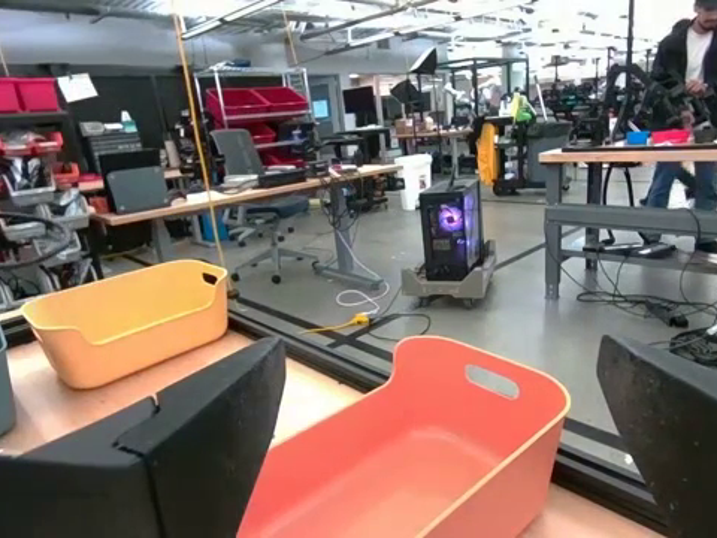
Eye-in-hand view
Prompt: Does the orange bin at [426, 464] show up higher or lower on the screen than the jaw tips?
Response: In the camera image, the orange bin at [426, 464] appears lower than the jaw tips.

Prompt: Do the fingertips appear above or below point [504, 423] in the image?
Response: The fingertips appear above point [504, 423] in the image.

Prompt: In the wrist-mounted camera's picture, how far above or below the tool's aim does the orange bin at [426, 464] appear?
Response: Nudge it 0.20 m down.

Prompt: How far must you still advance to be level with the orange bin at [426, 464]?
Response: Estimated 0.18 m.

